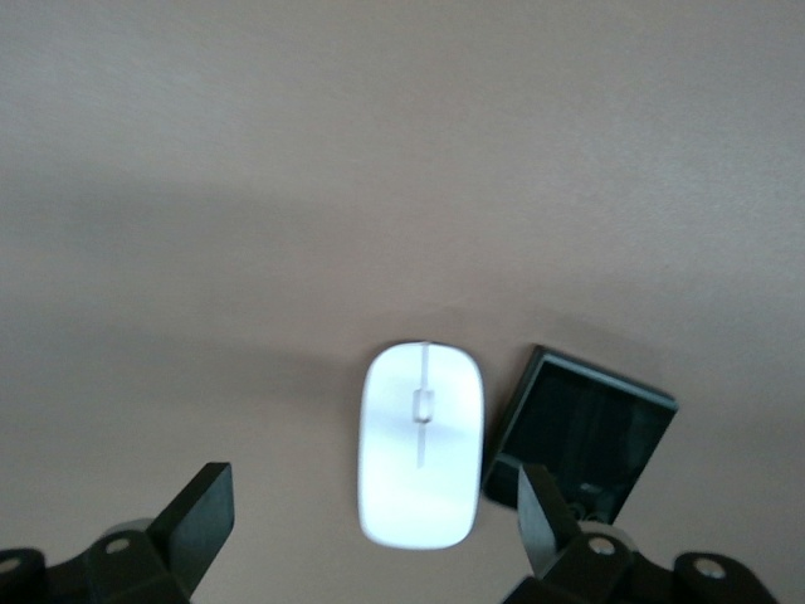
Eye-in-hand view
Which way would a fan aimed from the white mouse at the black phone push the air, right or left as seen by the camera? right
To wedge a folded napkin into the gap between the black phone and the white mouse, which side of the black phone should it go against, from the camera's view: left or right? left
